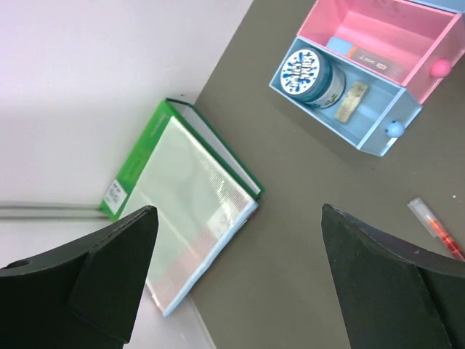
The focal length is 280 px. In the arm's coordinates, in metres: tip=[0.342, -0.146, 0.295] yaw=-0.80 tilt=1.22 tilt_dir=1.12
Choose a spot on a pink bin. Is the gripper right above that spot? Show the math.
Pink bin: pixel (415, 35)
Spot straight below the gripper: (394, 226)
Gap right in the picture ~ 0.053 m
Gap up in the picture ~ 0.226 m
Picture right, in the arm's axes = (cos(yaw), sin(yaw)) = (cos(-0.80), sin(-0.80)) = (0.697, -0.717)
Picture up, in the arm's axes = (-sin(yaw), cos(yaw)) = (0.717, 0.697)
Move = gap right * picture right + gap up * picture up = 0.053 * (0.697, -0.717) + 0.226 * (0.717, 0.697) = (0.199, 0.120) m
Goal = tip + move = (0.342, -0.146) + (0.199, 0.120) = (0.541, -0.026) m
Distance to move = sqrt(0.199**2 + 0.120**2) = 0.232 m
Lined up (within 0.02 m)? 0.232 >= 0.02, so no
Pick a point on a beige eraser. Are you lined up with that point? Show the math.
Beige eraser: pixel (359, 89)
Spot straight below the gripper: (394, 226)
Gap right in the picture ~ -0.016 m
Gap up in the picture ~ 0.177 m
Picture right, in the arm's axes = (cos(yaw), sin(yaw)) = (cos(-0.80), sin(-0.80)) = (0.697, -0.717)
Picture up, in the arm's axes = (-sin(yaw), cos(yaw)) = (0.717, 0.697)
Move = gap right * picture right + gap up * picture up = -0.016 * (0.697, -0.717) + 0.177 * (0.717, 0.697) = (0.116, 0.135) m
Goal = tip + move = (0.342, -0.146) + (0.116, 0.135) = (0.458, -0.011) m
Distance to move = sqrt(0.116**2 + 0.135**2) = 0.178 m
Lined up (within 0.02 m)? 0.178 >= 0.02, so no
